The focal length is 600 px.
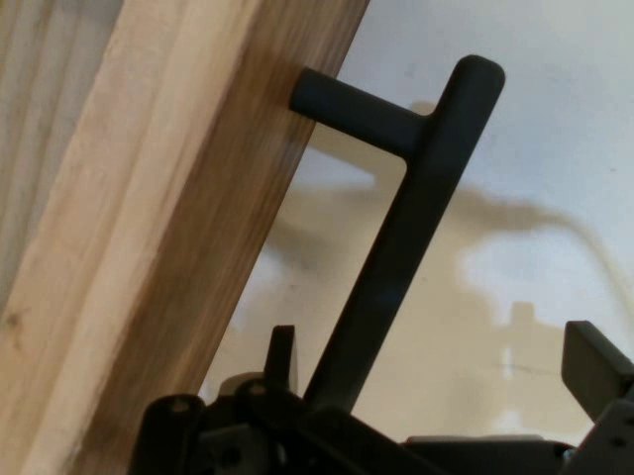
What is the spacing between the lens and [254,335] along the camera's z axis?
0.831 ft

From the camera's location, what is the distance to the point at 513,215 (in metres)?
0.235

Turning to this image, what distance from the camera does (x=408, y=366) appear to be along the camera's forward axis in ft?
0.797

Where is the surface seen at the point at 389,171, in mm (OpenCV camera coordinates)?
(29, -27, 242)

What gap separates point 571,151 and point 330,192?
94 millimetres

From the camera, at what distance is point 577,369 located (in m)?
0.163

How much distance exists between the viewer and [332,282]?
24.7 cm

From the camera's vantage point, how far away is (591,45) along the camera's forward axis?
0.228m

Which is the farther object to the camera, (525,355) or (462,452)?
(525,355)

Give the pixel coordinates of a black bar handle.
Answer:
(416, 219)

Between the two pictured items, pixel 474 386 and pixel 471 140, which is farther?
pixel 474 386

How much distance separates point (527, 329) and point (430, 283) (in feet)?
0.134

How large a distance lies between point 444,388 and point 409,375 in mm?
14

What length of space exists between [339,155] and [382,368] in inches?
3.51

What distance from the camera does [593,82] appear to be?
0.750ft

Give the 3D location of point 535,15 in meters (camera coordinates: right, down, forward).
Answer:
(0.083, -0.085, 0.231)

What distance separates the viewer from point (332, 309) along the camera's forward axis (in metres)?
0.247

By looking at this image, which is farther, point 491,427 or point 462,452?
point 491,427
